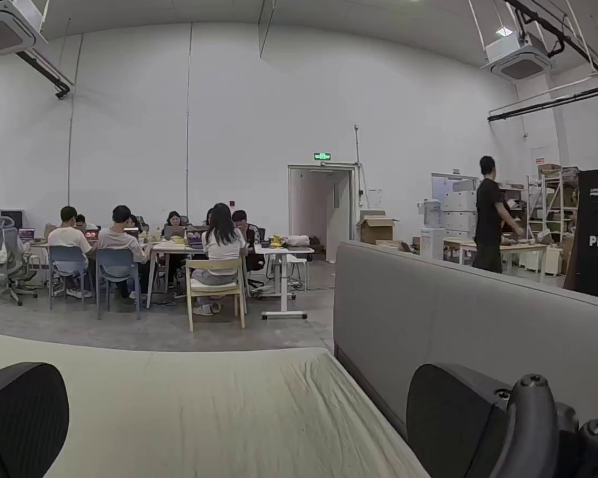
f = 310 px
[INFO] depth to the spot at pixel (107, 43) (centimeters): 488
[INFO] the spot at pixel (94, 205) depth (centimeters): 514
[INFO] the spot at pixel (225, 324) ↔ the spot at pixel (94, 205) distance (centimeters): 422
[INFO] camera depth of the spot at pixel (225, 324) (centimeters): 306
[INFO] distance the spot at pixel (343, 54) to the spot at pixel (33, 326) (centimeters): 770
